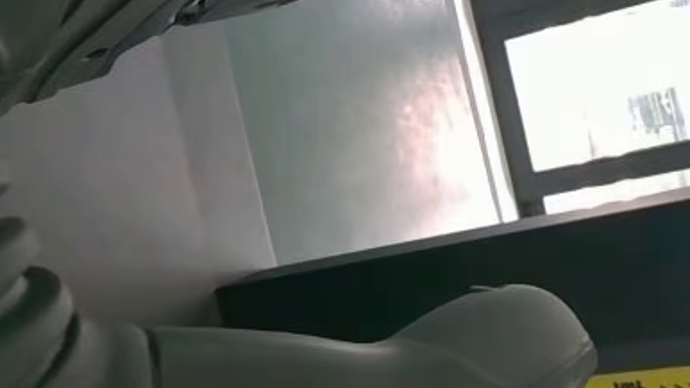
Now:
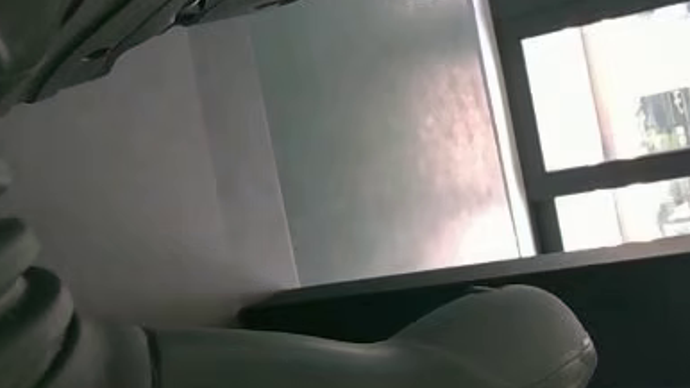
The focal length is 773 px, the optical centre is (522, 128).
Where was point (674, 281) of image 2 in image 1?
[647, 234]
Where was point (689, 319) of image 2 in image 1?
[662, 271]
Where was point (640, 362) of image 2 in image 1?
[616, 317]
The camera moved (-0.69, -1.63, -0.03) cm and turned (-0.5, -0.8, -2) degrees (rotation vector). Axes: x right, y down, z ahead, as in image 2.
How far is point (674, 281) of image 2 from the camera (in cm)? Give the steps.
In image 1: (647, 234)
Lens distortion: small
With the camera's turn undone = (647, 234) rotated by (0.5, 0.8, 2) degrees = (654, 232)
Shift in y = 232 − 281 = -49 px
Pixels from centre = 232 − 128 = 104 px
Depth = (focal length × move down − pixels from centre × move ahead) ÷ shift = (773 × (-1.63) − 104 × (-0.03)) ÷ (-49) = (-1259.99 − (-3.12)) ÷ (-49) = -1256.87 ÷ (-49) = 25.7 cm
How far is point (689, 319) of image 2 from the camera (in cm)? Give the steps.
In image 1: (662, 271)
Lens distortion: small
With the camera's turn undone = (662, 271) rotated by (0.5, 0.8, 2) degrees = (668, 269)
Shift in y = 269 − 319 = -50 px
Pixels from centre = 269 − 128 = 141 px
Depth = (focal length × move down − pixels from centre × move ahead) ÷ shift = (773 × (-1.63) − 141 × (-0.03)) ÷ (-50) = (-1259.99 − (-4.23)) ÷ (-50) = -1255.76 ÷ (-50) = 25.1 cm
